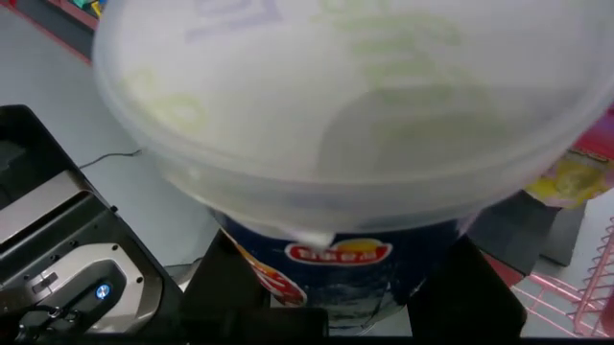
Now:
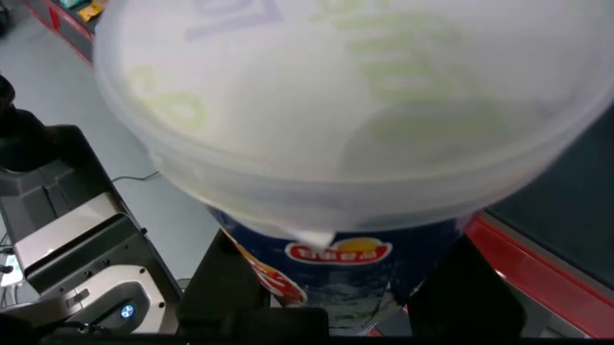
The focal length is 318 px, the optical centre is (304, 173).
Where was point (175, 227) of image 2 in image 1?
[170, 200]
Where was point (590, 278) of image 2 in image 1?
out of view
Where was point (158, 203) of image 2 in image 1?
[149, 179]
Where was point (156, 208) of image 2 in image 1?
[148, 184]
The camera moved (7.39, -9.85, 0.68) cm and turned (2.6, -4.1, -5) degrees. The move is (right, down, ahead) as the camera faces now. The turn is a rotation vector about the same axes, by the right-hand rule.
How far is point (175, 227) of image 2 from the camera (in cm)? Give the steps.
In image 1: (170, 200)
Lens distortion: small
Without the rotation = (170, 200) rotated by (-2.6, 4.1, 5) degrees = (193, 203)
Parallax in y = 203 - 227 = -24 px
Pixels from centre = 203 - 173 = 30 px
Depth = (focal length * move down - pixels from centre * move ahead) / parallax = (318 * (-9.85) - 30 * 0.68) / (-24) = (-3132.3 - 20.4) / (-24) = -3152.7 / (-24) = 131.4 cm
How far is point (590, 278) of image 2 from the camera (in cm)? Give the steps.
In image 1: out of view, so can't triangulate
Depth ≈ 22.6 cm
